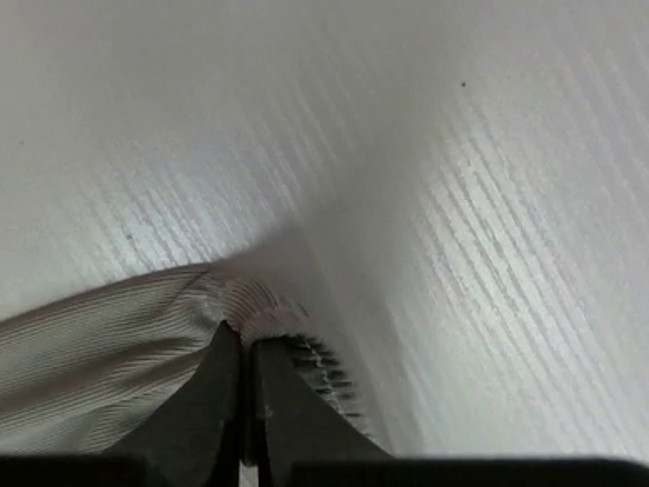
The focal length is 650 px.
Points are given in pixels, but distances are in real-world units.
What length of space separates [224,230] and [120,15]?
0.054 meters

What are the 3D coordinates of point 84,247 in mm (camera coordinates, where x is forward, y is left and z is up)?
(159, 61, -1)

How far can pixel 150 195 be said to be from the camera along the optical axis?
154mm

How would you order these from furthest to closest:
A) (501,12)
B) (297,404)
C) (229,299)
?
1. (229,299)
2. (501,12)
3. (297,404)

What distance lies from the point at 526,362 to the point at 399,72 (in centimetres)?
7.5

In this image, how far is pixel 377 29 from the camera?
0.455 ft

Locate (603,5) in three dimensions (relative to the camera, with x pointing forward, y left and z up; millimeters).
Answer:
(135, -55, 47)

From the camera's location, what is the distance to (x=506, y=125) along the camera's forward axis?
0.144 m

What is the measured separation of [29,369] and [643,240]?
0.155 metres

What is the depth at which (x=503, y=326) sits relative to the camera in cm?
15.9

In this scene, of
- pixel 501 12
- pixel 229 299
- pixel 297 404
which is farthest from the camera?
pixel 229 299

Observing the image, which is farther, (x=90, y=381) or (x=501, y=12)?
(x=90, y=381)

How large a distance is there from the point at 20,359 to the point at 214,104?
0.087m

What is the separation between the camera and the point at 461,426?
169mm

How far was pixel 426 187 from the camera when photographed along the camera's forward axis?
149 millimetres

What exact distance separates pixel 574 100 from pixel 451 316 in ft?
0.180

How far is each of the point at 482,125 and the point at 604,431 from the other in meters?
0.082

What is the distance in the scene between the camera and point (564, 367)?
16.2 cm

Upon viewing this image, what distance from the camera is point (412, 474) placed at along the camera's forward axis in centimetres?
3.4

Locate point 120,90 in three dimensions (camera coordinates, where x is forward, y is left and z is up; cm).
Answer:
(14.6, 4.7, 3.5)

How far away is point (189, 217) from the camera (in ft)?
0.509

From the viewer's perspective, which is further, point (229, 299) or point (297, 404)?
point (229, 299)
